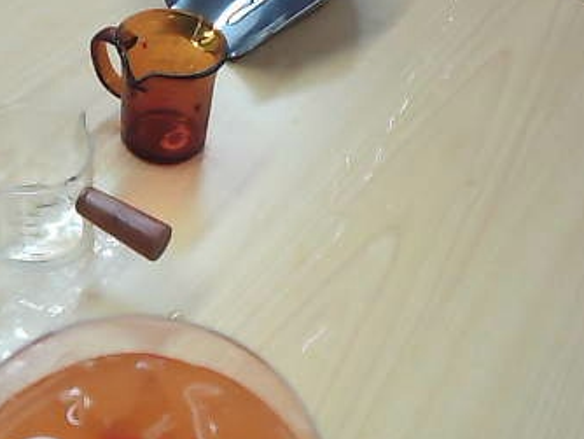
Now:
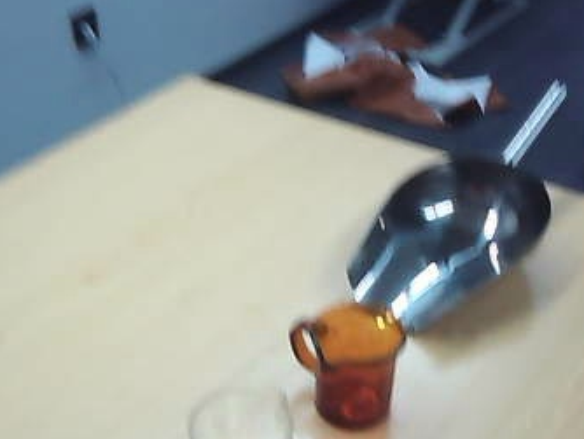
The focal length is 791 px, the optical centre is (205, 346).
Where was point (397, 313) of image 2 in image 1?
[217, 29]
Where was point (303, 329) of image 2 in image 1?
[107, 41]
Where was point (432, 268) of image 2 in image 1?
out of view
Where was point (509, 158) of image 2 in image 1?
out of view
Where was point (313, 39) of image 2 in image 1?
out of view
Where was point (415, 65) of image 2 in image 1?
out of view
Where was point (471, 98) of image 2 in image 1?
out of view
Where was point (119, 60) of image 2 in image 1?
out of view
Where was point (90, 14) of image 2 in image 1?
out of view
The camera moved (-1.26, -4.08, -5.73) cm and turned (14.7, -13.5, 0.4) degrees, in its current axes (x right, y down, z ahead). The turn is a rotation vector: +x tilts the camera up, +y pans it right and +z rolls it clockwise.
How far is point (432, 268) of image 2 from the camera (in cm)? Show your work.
Same point in image 1: out of view, so can't triangulate
Depth ≈ 61.5 cm
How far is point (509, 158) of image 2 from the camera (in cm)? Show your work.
Same point in image 1: out of view, so can't triangulate
Depth ≈ 64.9 cm
